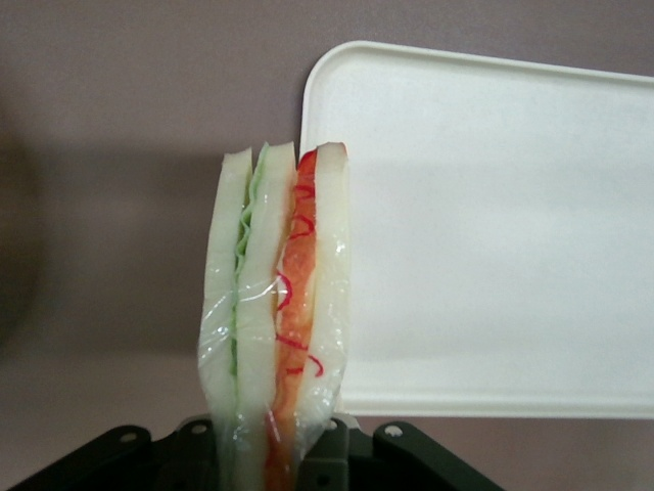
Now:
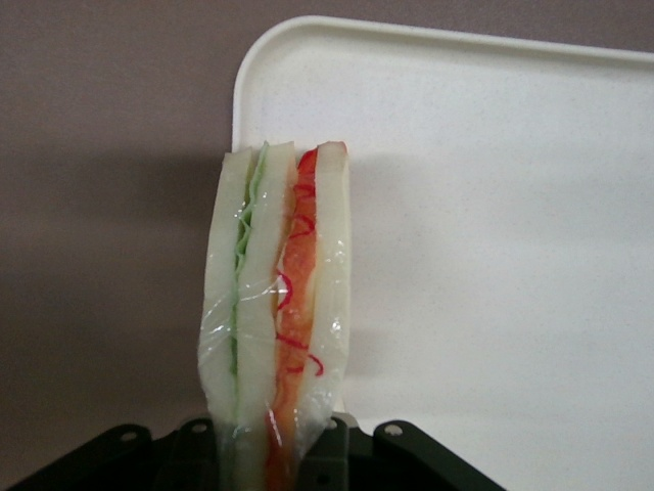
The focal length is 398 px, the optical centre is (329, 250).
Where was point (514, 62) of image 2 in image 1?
[503, 76]
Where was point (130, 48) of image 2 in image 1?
[225, 64]
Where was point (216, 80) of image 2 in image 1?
[289, 88]
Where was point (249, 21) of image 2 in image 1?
[316, 45]
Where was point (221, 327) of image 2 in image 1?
moved
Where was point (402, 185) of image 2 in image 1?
[424, 165]
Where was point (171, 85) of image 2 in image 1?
[255, 92]
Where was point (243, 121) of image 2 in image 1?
[311, 119]
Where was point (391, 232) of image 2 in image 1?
[416, 200]
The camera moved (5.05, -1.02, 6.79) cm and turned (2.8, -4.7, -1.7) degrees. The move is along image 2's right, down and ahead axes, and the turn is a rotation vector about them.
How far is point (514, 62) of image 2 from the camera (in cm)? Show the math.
Same point in image 1: (503, 76)
Lens distortion: small
Without the rotation = (503, 76) rotated by (-2.8, 4.7, 1.7) degrees = (544, 98)
Shift in y = 98 − 62 = 36 px
Pixels from centre = 98 − 250 = -152 px
Depth = (focal length × move down − pixels from centre × move ahead) ÷ shift = (398 × (-1.02) − (-152) × 6.79) ÷ 36 = (-405.96 − (-1032.08)) ÷ 36 = 626.12 ÷ 36 = 17.4 cm
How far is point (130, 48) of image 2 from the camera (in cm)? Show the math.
Same point in image 1: (225, 64)
Lens distortion: small
Without the rotation = (225, 64) rotated by (-2.8, 4.7, 1.7) degrees = (266, 88)
Shift in x = 266 − 130 = 136 px
Pixels from centre = 266 − 329 = -63 px
Depth = (focal length × move right − pixels from centre × move ahead) ÷ shift = (398 × 5.05 − (-63) × 6.79) ÷ 136 = (2009.9 − (-427.77)) ÷ 136 = 2437.67 ÷ 136 = 17.9 cm
